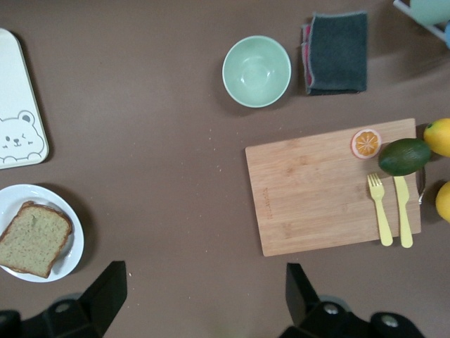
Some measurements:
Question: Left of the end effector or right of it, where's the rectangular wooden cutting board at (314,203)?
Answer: right

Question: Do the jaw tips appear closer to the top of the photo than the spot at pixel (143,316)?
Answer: yes

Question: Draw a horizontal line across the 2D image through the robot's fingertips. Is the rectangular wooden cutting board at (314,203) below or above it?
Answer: above

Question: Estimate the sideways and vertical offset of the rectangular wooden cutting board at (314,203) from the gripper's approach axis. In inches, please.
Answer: right: 8; down: 2

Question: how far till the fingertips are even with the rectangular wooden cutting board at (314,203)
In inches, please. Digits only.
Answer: 15

